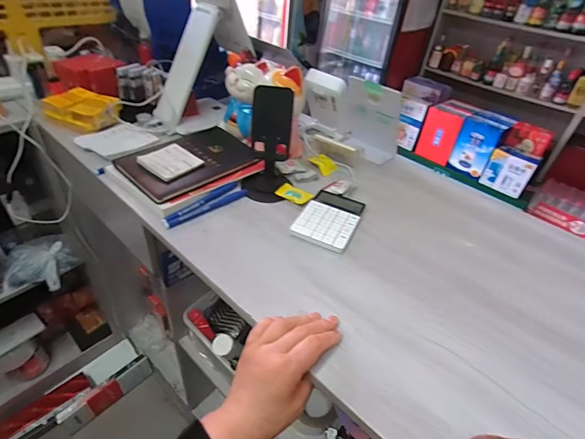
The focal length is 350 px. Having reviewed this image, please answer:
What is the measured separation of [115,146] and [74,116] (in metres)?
0.098

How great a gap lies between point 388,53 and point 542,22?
81.5 centimetres

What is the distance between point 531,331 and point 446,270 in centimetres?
12.1

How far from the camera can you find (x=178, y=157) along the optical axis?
590mm

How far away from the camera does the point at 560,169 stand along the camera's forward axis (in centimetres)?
220.3

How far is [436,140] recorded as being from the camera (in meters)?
2.169

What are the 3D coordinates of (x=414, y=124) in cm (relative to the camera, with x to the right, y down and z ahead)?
(77.5, -60.2, 221.5)

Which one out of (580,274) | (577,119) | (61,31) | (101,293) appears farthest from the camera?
(577,119)

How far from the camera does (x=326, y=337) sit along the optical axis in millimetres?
374

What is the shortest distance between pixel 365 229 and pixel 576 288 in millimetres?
302

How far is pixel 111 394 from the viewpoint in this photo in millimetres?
1099

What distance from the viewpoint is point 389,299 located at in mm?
453

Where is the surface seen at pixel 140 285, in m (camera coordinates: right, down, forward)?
(-0.484, 0.211, 1.109)

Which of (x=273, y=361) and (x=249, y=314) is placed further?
(x=249, y=314)

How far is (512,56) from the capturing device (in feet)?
6.703

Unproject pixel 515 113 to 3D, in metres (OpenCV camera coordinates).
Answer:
(1.361, -0.648, 2.130)

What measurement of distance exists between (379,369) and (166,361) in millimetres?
984

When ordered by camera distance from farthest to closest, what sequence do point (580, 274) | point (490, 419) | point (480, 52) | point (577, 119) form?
point (480, 52)
point (577, 119)
point (580, 274)
point (490, 419)

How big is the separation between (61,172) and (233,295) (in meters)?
0.594

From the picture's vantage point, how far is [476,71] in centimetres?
214.8

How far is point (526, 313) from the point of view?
450mm

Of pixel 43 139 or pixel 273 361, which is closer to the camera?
pixel 273 361

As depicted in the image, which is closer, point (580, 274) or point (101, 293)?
point (580, 274)
